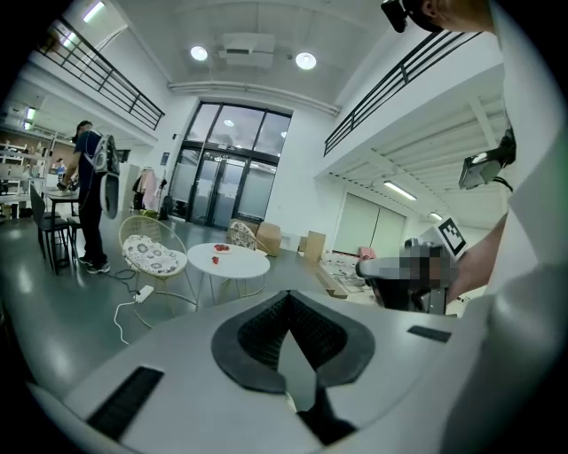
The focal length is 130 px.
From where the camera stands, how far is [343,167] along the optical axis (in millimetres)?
3242

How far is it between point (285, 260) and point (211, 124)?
5.201 metres

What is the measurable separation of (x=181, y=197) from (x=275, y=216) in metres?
3.341

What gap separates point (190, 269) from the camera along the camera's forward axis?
62.42 inches

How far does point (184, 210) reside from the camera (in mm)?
3931

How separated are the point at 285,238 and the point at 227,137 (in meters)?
3.923

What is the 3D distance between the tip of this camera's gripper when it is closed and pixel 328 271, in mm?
3857

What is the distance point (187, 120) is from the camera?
335.4cm

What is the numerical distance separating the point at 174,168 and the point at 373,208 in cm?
741.8

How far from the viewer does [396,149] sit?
5.791 feet

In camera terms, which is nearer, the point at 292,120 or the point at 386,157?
the point at 386,157

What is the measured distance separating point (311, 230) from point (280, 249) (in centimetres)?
117.3

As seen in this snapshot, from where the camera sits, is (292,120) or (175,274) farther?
(292,120)

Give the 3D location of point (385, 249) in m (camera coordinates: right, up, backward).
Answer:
(4.166, -0.956, -4.758)

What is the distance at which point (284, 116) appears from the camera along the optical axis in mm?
4005

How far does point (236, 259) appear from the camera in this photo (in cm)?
76.4

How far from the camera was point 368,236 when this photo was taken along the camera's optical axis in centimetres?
461.1

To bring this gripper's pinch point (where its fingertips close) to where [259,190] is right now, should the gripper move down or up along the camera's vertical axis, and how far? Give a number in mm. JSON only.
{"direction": "up", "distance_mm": 1233}

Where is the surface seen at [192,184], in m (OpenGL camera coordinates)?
(-3.123, 1.409, -3.877)

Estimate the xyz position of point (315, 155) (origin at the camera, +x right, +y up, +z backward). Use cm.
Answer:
(98.9, 231.5, -400.0)

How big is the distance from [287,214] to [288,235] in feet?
2.165

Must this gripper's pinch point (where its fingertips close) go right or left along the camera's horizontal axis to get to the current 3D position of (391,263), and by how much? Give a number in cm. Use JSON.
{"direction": "right", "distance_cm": 14.5}

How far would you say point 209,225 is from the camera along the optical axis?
4.119 metres

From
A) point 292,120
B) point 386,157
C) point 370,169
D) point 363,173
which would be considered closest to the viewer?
point 386,157

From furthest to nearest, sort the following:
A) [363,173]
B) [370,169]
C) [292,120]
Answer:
1. [292,120]
2. [363,173]
3. [370,169]

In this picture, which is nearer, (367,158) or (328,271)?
(367,158)

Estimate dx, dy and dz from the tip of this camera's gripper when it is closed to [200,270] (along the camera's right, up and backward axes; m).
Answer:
(-0.396, -0.145, -0.427)
